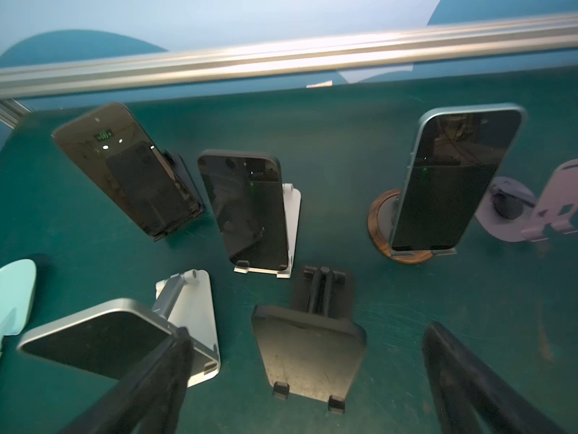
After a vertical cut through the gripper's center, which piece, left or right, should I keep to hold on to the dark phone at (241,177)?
left

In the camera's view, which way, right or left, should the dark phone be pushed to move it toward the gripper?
right

